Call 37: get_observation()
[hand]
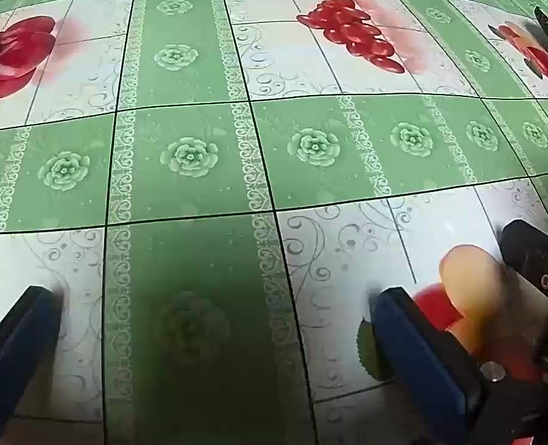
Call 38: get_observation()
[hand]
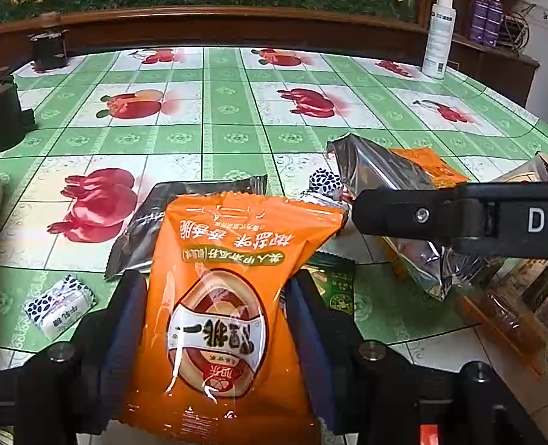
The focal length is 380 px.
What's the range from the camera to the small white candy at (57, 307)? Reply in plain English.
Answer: 162 mm from the camera.
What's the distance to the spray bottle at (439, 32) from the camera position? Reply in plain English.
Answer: It's roughly 565 mm from the lens.
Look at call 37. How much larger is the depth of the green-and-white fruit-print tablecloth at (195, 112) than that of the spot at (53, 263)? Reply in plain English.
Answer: 44 mm, approximately.
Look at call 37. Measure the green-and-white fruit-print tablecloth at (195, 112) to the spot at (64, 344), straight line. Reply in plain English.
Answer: The distance is about 110 mm.
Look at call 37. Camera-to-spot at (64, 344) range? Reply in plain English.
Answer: It's roughly 102 mm from the lens.
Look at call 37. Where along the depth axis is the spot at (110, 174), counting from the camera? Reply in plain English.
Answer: Close to 136 mm.
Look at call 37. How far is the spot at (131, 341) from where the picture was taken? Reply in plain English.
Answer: I'd say 107 mm.
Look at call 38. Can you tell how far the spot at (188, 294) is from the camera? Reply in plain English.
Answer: Estimated at 110 mm.
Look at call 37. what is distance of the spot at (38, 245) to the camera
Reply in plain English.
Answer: Close to 117 mm.
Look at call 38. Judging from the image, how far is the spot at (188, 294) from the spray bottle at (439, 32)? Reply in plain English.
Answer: Best guess: 664 mm.
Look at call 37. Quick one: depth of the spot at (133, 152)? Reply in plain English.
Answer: The camera is 143 mm from the spot at (133, 152).
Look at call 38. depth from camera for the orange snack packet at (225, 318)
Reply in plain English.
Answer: 105 mm or so.
